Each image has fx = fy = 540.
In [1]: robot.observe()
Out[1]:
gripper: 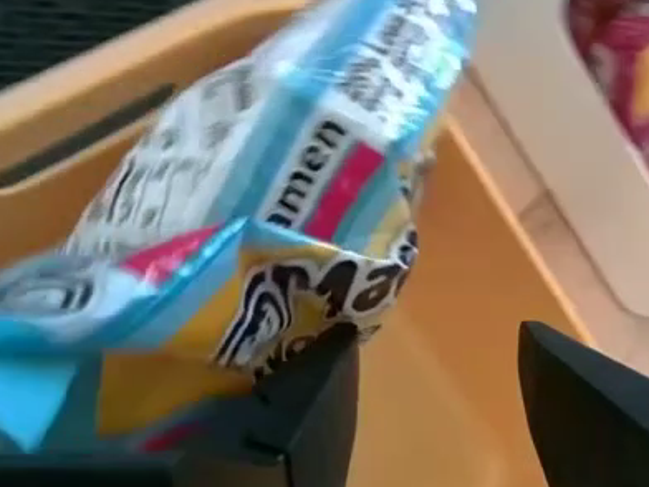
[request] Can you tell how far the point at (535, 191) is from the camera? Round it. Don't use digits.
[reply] Ten inches.
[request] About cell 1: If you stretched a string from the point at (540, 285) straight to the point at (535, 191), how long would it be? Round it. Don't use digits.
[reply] Five inches.
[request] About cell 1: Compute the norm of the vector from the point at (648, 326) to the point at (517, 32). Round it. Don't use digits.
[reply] Six inches.
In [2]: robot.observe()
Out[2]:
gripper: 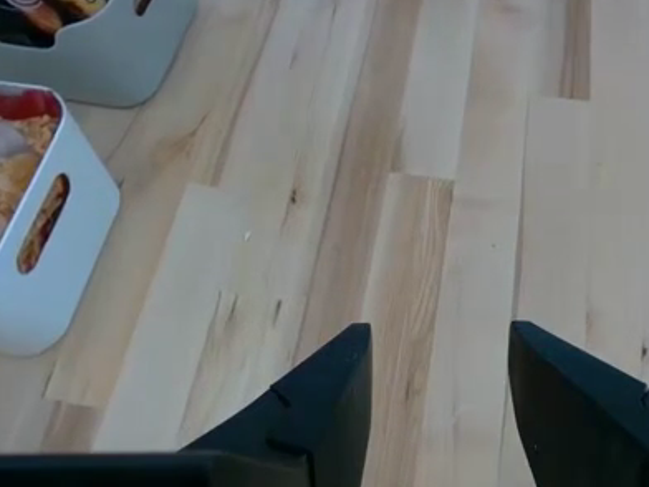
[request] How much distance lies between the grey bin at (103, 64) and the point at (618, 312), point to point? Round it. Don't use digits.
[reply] Fourteen inches.
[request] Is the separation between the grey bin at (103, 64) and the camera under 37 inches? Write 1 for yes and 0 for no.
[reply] 1
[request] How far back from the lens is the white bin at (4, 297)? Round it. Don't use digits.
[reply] Eleven inches.
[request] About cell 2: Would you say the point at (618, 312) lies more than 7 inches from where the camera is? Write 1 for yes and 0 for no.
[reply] 1
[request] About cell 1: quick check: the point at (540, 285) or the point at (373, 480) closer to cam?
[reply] The point at (540, 285).
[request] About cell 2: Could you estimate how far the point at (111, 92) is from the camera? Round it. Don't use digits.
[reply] Sixteen inches.
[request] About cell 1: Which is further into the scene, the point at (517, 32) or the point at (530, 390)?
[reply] The point at (517, 32).
